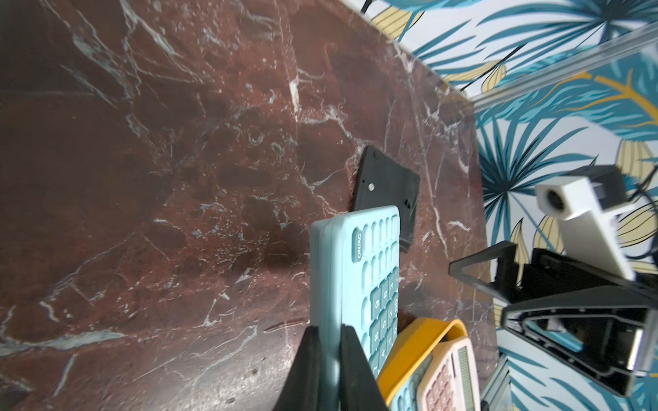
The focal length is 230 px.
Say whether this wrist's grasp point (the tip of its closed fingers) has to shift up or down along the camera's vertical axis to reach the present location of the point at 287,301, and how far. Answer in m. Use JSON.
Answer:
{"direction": "down", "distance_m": 0.045}

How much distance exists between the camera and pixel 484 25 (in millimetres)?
458

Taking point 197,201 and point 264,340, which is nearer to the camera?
point 197,201

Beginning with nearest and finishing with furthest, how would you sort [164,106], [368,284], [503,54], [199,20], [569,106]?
[368,284], [164,106], [199,20], [503,54], [569,106]

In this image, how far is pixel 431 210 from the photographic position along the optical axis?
469 millimetres

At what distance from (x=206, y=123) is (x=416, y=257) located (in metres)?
0.38

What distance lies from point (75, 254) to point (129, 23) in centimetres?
16.4

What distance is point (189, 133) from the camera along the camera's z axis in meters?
0.20

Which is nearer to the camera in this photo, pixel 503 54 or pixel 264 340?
pixel 264 340

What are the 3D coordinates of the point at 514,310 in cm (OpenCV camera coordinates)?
(13.9, 7.3, 17.1)

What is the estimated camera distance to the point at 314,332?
0.285ft

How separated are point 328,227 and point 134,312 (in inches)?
6.75

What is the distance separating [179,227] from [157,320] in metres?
0.07

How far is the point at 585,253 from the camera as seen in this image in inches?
8.08

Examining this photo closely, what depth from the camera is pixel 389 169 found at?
1.155 ft

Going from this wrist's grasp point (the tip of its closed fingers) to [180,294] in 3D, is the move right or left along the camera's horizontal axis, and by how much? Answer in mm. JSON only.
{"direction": "left", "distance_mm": 118}

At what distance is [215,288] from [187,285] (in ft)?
0.07

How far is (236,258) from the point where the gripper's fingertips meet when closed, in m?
0.15

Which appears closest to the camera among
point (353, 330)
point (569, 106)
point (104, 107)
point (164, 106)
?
point (353, 330)

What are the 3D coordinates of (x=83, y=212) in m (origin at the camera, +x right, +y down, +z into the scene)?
(-0.163, 0.005, 0.153)

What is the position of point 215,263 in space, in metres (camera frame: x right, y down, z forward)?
(-0.099, 0.049, 0.202)

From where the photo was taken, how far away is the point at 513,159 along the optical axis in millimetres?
684

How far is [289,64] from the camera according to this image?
27.1 centimetres

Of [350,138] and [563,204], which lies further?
[350,138]

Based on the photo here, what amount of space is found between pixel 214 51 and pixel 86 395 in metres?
0.26

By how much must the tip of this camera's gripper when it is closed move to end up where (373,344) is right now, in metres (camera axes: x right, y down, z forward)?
(0.028, 0.031, 0.049)

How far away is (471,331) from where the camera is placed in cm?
54.3
